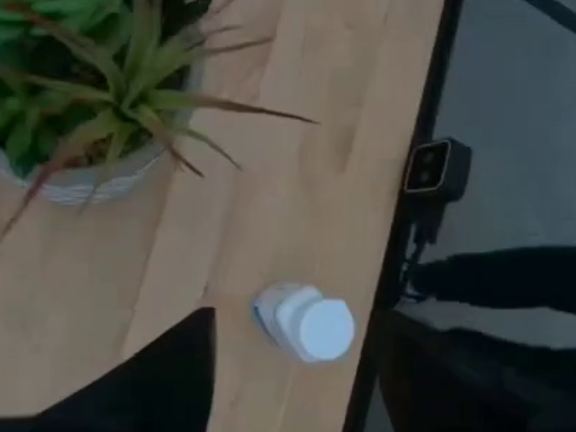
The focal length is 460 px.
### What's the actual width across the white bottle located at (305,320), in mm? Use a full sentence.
From the image, the width of the white bottle located at (305,320) is estimated at 46mm.

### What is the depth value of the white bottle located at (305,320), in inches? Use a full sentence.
Measured from the camera, the white bottle located at (305,320) is 11.9in away.

